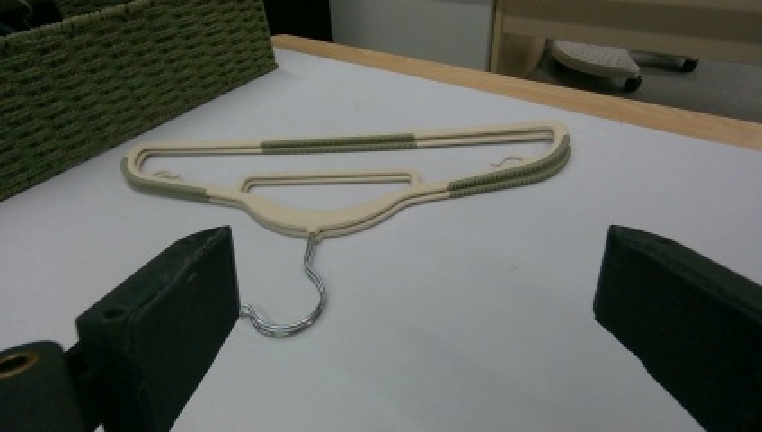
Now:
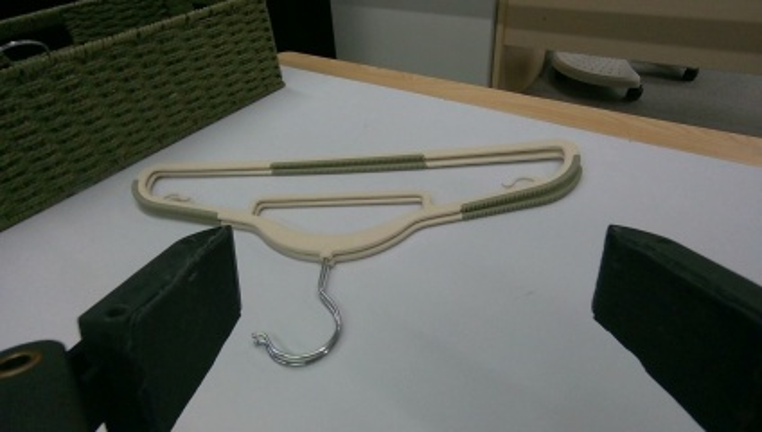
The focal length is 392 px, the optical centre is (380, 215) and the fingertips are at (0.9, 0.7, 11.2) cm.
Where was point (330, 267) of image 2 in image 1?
[317, 242]
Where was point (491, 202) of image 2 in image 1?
[478, 180]
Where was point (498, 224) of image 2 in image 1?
[486, 202]
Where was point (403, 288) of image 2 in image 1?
[388, 263]
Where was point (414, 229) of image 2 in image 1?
[402, 206]
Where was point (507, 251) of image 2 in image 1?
[493, 228]
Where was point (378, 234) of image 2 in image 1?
[365, 211]
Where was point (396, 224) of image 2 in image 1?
[383, 201]
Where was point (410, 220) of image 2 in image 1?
[398, 197]
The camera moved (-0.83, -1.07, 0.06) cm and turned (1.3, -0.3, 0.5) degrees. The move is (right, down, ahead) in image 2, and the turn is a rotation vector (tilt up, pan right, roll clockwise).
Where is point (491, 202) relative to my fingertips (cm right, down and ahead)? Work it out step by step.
Same point in image 1: (478, 180)
Lens distortion: small
Without the rotation = (478, 180) rotated by (-1.3, 0.3, -0.5) degrees = (480, 188)
Disparity in y = 188 − 202 = -14 px
Pixels from centre = 188 − 215 = -27 px
Depth = (focal length × move down − pixels from centre × move ahead) ÷ disparity = (392 × (-1.07) − (-27) × 0.06) ÷ (-14) = (-419.44 − (-1.62)) ÷ (-14) = -417.82 ÷ (-14) = 29.8 cm
Right of the camera = (x − centre x) × depth ÷ focal length = (491 − 380) × 29.8 ÷ 392 = 8.4 cm
Down from the camera = (y − centre y) × depth ÷ focal length = (202 − 215) × 29.8 ÷ 392 = -1.0 cm
From the fingertips = (right, down, depth) − fingertips = (8.4, -1.0, 29.8) − (0.9, 0.7, 11.2) = (7.5, -1.7, 18.6) cm
Between the fingers? no
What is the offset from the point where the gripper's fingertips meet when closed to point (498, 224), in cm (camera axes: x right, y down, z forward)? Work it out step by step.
Same point in image 1: (486, 202)
Lens distortion: small
Without the rotation = (486, 202) rotated by (-1.3, 0.3, -0.5) degrees = (488, 210)
Disparity in y = 210 − 224 = -14 px
Pixels from centre = 210 − 215 = -5 px
Depth = (focal length × move down − pixels from centre × move ahead) ÷ disparity = (392 × (-1.07) − (-5) × 0.06) ÷ (-14) = (-419.44 − (-0.3)) ÷ (-14) = -419.14 ÷ (-14) = 29.9 cm
Right of the camera = (x − centre x) × depth ÷ focal length = (498 − 380) × 29.9 ÷ 392 = 9.0 cm
Down from the camera = (y − centre y) × depth ÷ focal length = (224 − 215) × 29.9 ÷ 392 = 0.7 cm
From the fingertips = (right, down, depth) − fingertips = (9.0, 0.7, 29.9) − (0.9, 0.7, 11.2) = (8.1, 0.0, 18.7) cm
Between the fingers? no
